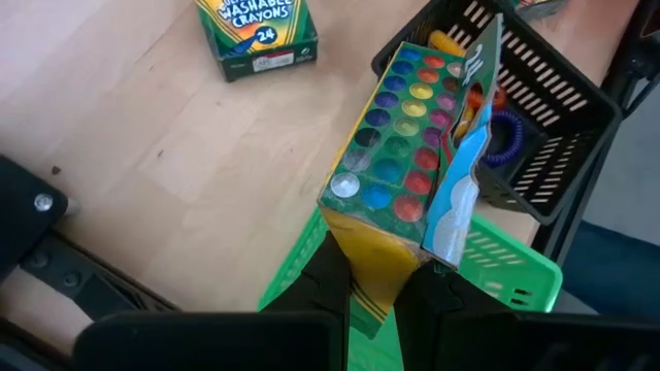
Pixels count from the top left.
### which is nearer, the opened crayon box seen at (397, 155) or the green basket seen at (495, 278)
the opened crayon box

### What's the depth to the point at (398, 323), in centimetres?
8.1 cm

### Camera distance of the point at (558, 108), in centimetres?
25.9 cm

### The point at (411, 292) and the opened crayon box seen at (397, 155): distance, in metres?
0.036 m

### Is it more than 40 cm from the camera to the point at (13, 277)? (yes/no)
no

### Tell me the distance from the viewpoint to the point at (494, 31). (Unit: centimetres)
9.3 cm

